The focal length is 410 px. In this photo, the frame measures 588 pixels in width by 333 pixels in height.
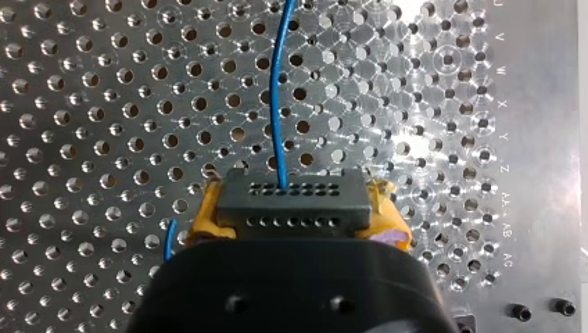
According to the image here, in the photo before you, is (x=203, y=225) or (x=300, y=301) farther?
(x=203, y=225)

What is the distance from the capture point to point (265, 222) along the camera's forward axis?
116 mm

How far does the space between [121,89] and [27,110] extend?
56mm

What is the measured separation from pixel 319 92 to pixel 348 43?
3.3cm

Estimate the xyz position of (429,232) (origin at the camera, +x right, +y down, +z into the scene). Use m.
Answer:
(0.087, 0.039, 0.266)

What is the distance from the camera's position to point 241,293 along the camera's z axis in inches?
2.93

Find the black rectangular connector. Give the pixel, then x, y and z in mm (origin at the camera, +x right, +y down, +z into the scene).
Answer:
(291, 201), at (0, 9, 116)

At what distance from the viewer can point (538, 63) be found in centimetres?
25.5

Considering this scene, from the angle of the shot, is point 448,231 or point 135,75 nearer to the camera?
point 135,75

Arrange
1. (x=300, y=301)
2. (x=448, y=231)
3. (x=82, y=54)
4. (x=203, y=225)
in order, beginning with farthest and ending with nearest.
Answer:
(x=448, y=231) > (x=82, y=54) > (x=203, y=225) > (x=300, y=301)

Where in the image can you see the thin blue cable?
[276, 104]

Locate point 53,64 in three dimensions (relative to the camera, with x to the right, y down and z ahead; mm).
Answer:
(-138, -62, 241)

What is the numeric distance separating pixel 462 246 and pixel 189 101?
0.194 m

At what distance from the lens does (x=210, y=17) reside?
0.243 m

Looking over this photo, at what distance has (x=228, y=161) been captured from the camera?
0.253 metres

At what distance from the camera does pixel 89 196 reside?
9.92 inches

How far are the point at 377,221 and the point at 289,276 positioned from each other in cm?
4.7

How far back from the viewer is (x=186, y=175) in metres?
0.253

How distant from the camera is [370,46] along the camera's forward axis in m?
0.249
